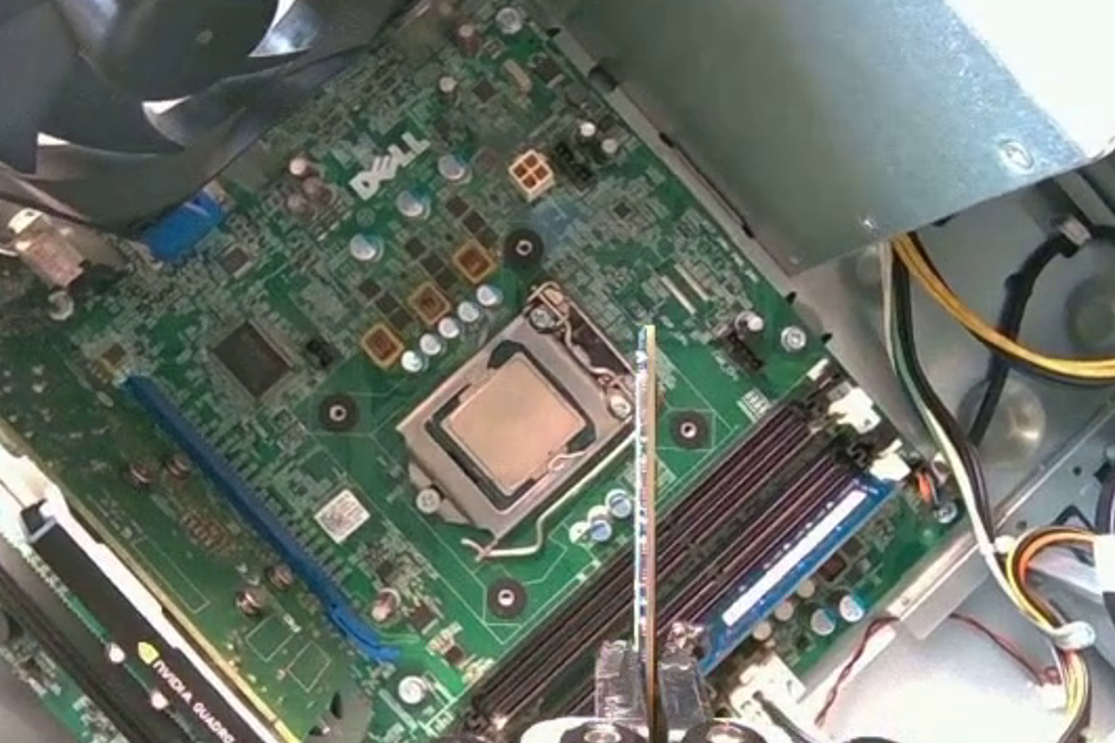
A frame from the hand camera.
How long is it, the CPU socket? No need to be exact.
~7 centimeters
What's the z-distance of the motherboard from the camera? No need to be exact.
~25 centimeters
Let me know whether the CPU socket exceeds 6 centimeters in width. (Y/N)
N
